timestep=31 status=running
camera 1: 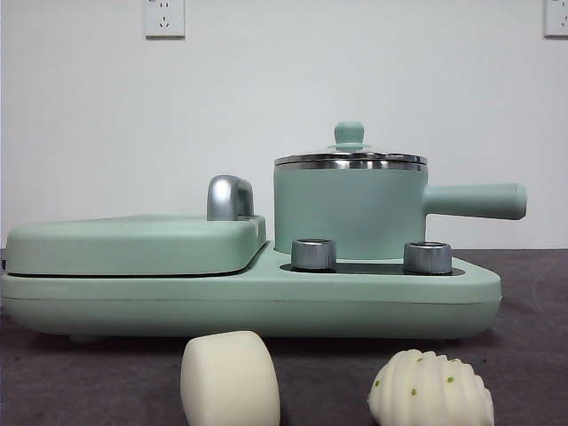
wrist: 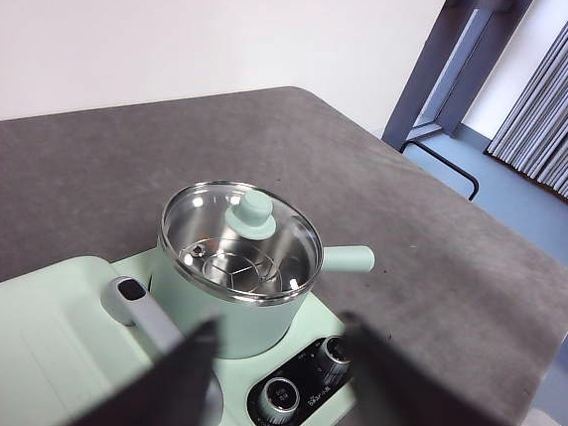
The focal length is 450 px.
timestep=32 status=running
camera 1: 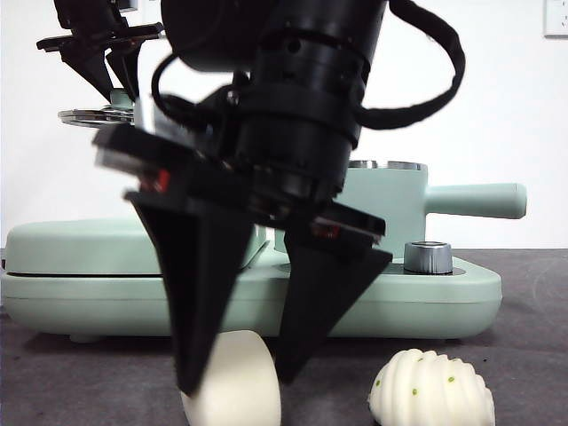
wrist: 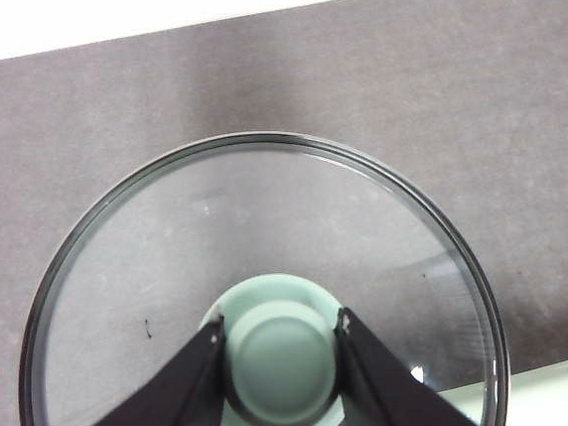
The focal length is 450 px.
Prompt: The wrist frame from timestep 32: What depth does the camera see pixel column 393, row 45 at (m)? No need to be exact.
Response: 0.45 metres

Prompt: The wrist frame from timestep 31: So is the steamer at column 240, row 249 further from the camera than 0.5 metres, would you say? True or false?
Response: false

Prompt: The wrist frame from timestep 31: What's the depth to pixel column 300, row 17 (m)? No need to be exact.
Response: 1.04 metres

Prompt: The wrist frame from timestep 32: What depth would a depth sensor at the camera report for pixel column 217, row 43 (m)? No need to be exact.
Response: 0.45 metres

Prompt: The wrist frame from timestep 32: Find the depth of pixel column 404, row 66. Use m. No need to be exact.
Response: 0.44 metres

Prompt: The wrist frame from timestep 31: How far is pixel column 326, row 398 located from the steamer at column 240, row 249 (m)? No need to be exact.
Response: 0.16 metres

